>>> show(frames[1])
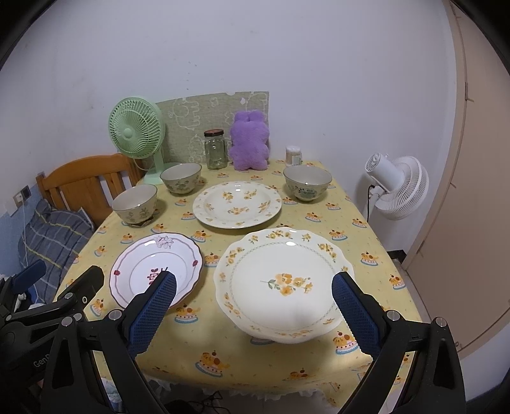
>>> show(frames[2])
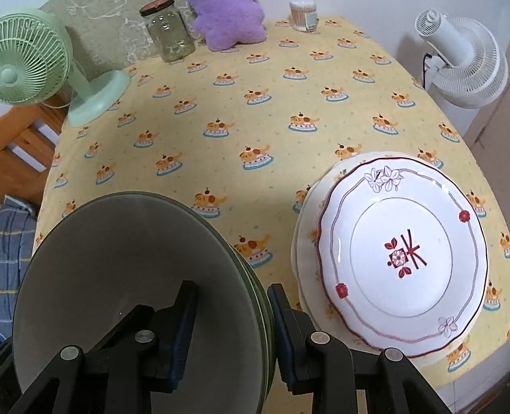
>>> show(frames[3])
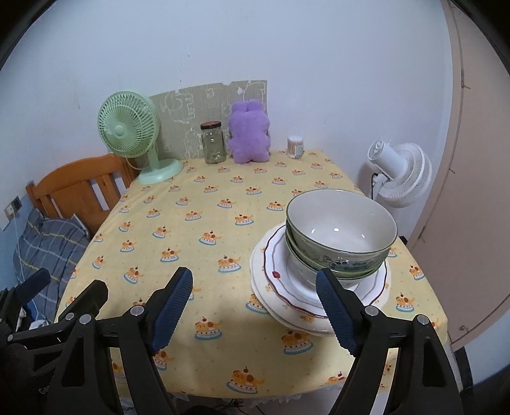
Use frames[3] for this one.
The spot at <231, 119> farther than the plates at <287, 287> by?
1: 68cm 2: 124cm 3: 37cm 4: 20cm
3
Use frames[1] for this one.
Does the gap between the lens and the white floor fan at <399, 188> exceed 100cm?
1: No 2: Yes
1
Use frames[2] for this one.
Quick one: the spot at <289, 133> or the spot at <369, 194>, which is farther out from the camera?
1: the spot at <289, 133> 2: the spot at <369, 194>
1
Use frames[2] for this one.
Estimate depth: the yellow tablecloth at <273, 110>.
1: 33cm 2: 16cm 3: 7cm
1
